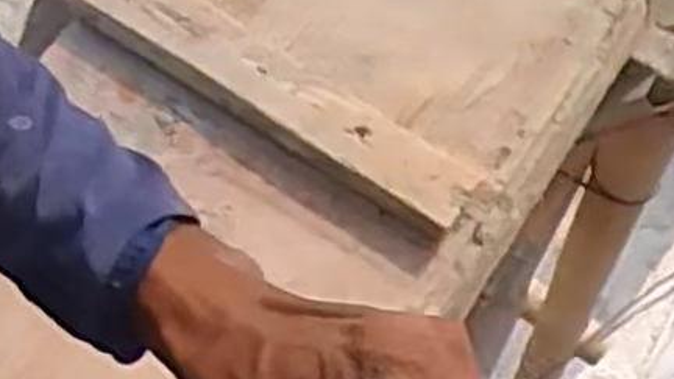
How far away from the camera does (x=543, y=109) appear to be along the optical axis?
0.776 m

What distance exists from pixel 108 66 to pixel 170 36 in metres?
0.063

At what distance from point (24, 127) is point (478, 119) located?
415mm

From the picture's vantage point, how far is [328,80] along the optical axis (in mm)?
773

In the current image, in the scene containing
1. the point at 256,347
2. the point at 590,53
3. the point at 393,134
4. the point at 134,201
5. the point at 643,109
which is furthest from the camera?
the point at 643,109

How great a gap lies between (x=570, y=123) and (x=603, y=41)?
69 mm

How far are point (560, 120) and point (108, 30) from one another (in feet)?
1.020

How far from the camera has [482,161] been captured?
755 millimetres

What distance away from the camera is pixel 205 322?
1.227 ft

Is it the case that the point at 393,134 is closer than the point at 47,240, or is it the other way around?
the point at 47,240

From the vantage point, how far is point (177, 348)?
377 mm

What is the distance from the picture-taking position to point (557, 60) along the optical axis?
0.803 meters

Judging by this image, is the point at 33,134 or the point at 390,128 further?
the point at 390,128

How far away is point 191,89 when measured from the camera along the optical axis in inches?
30.06

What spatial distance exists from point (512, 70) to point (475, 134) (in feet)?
0.190

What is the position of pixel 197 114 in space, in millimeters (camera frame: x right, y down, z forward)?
(-93, -50, 770)

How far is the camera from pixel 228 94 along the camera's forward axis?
747 millimetres

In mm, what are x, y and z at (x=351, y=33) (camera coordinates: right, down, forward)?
(10, -107, 791)

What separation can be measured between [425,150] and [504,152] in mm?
69

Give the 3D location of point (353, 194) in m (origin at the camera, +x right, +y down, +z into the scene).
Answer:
(0.010, 0.003, 0.730)

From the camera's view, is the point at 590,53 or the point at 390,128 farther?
the point at 590,53

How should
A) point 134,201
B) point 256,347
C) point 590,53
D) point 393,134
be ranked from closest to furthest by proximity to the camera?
point 256,347
point 134,201
point 393,134
point 590,53

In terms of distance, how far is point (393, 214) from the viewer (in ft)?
2.368
